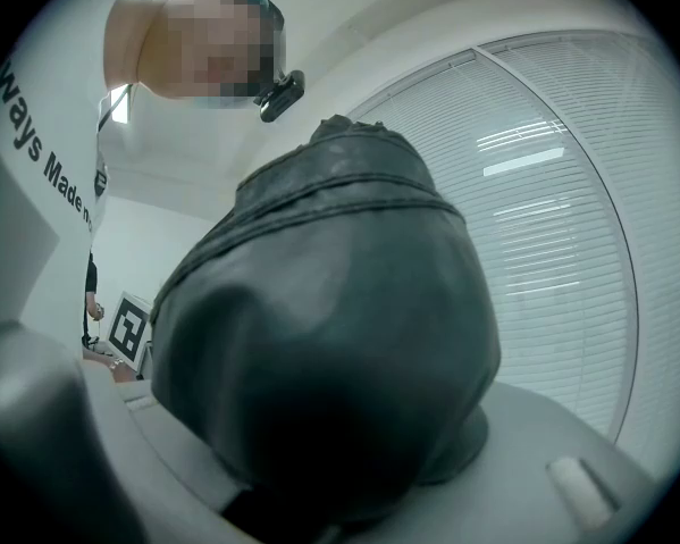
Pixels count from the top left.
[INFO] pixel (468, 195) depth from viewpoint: 19.2 in
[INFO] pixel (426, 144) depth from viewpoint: 24.1 in
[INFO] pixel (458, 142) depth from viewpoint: 20.1 in
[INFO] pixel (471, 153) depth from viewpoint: 18.7 in
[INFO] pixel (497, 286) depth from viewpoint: 15.8 in
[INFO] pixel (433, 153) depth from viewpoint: 23.2 in
